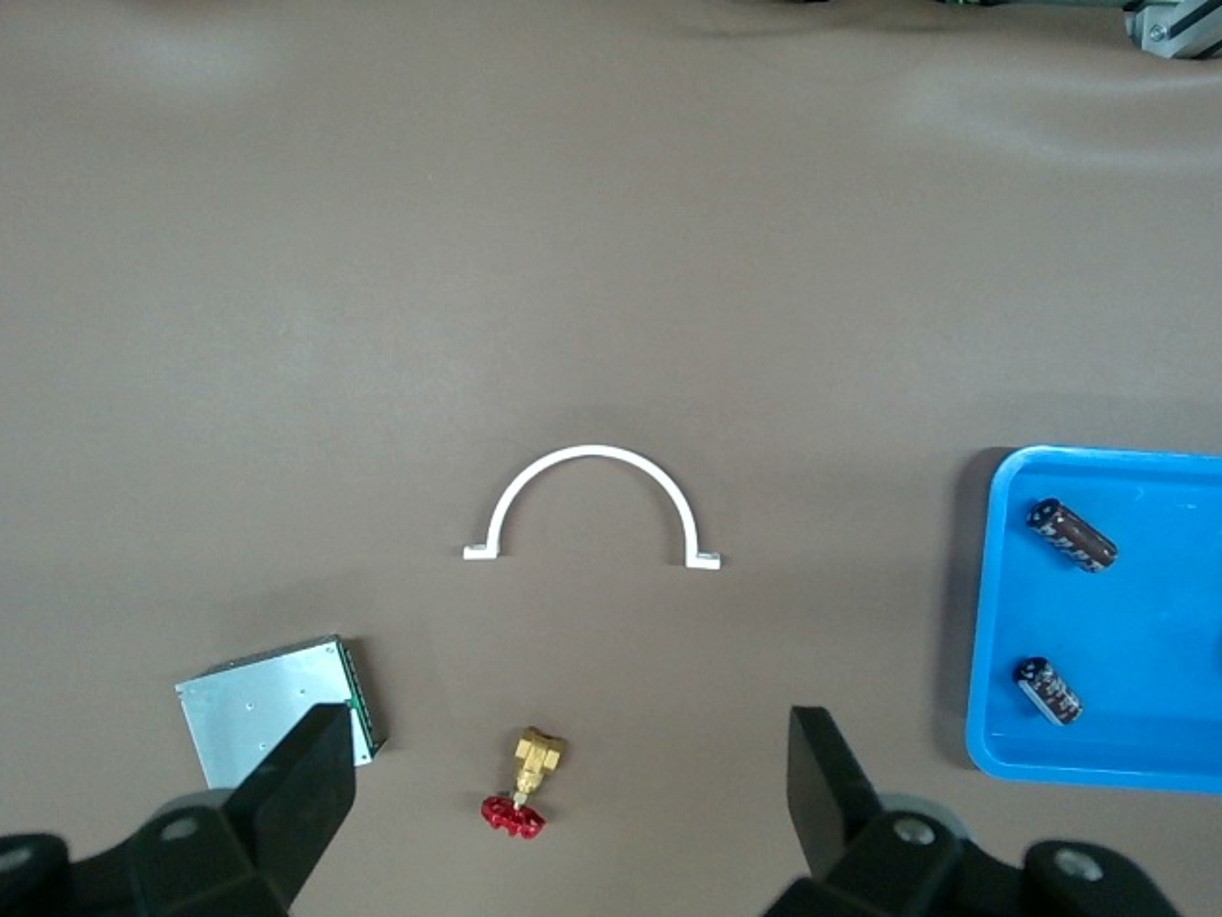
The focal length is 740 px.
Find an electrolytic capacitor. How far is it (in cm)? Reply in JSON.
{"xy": [1051, 516], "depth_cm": 56.4}
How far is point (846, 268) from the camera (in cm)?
58.1
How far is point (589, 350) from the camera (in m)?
0.58
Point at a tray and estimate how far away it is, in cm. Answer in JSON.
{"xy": [1131, 631], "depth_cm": 59.6}
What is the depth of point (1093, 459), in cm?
55.8
